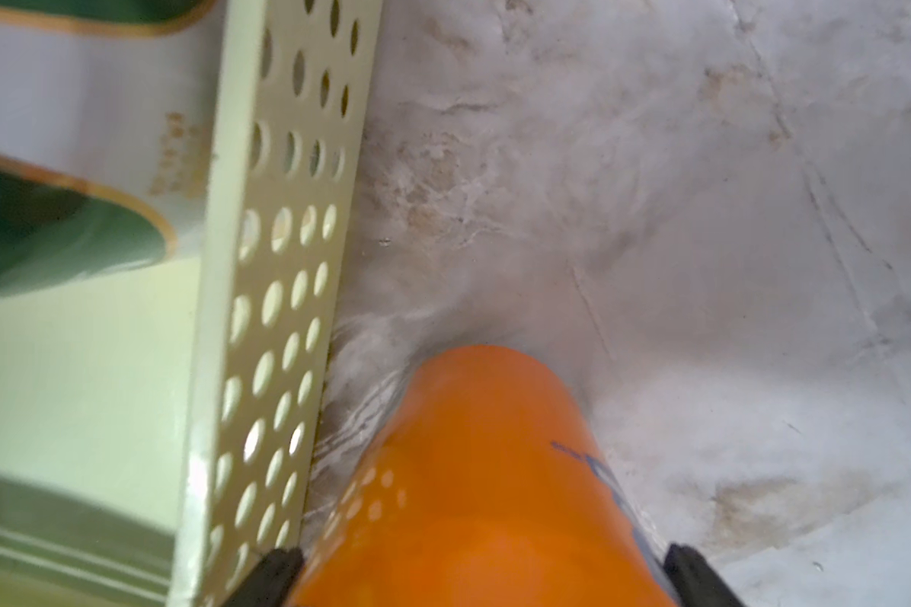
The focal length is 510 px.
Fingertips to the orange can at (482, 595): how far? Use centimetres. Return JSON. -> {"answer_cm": 3.5}
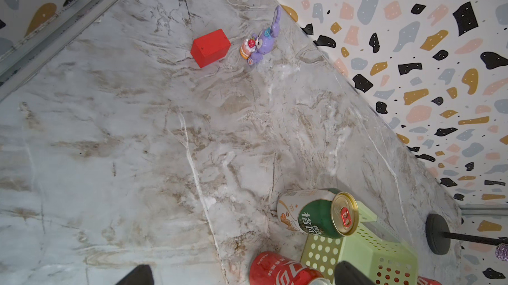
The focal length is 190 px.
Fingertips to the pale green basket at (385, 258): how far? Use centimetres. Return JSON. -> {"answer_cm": 43.2}
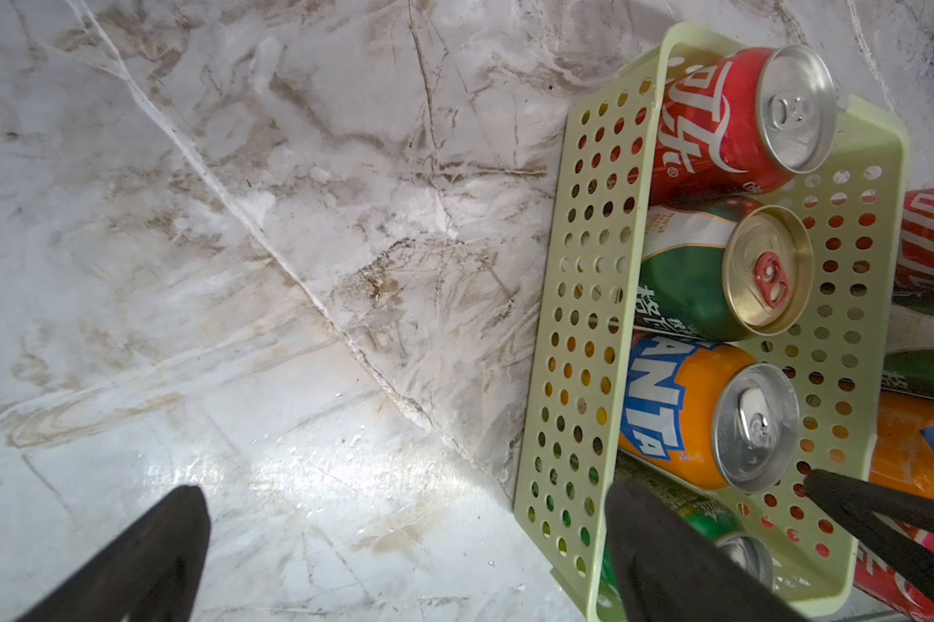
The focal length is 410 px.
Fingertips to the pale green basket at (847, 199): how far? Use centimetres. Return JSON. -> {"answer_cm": 36.1}
